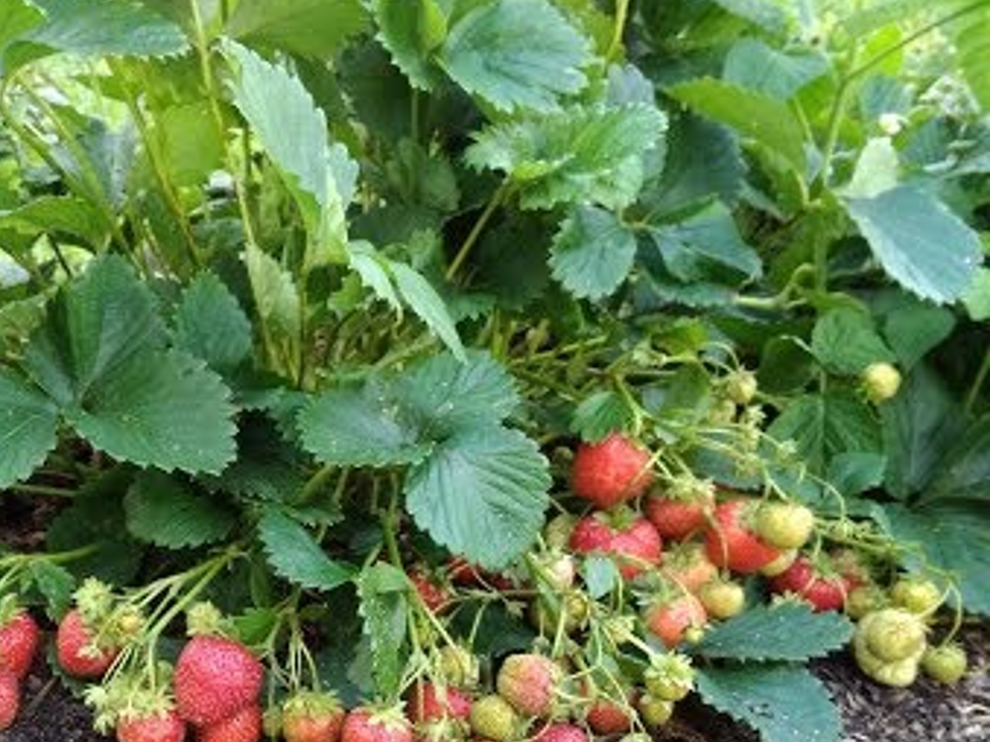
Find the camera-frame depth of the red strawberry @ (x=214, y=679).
around 83.3cm
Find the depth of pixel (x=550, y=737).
around 86.4cm
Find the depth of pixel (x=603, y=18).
around 99.2cm
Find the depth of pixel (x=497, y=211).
around 96.3cm
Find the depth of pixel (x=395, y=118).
around 92.7cm
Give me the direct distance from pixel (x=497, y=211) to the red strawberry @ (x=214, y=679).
around 26.4cm
